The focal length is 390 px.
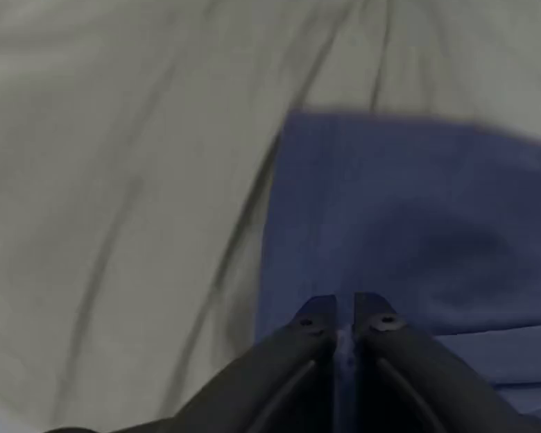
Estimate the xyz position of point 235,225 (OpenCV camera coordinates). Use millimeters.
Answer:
(-16, 4, 179)

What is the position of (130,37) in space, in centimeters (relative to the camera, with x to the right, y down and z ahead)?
(-8.7, -10.1, 21.0)

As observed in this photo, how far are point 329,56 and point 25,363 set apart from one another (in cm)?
22.4

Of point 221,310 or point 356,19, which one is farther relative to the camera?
point 356,19

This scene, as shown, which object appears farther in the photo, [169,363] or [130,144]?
[130,144]

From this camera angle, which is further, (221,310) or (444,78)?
(444,78)

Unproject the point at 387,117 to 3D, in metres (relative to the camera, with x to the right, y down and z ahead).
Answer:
(0.058, -0.049, 0.187)

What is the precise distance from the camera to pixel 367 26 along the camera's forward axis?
0.670 feet

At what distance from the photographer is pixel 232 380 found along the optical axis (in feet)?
0.255

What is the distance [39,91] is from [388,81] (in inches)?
7.98

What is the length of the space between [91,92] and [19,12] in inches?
4.40

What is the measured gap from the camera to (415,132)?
0.606 feet

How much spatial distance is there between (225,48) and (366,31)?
0.268 ft

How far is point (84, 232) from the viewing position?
0.181m

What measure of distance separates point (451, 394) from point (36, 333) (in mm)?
181

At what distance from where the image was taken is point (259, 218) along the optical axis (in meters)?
0.181

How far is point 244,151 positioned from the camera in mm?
187

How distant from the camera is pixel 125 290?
0.568 feet

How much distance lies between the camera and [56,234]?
18.2 cm

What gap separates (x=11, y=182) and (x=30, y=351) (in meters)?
0.088

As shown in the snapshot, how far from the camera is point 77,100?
20.1cm
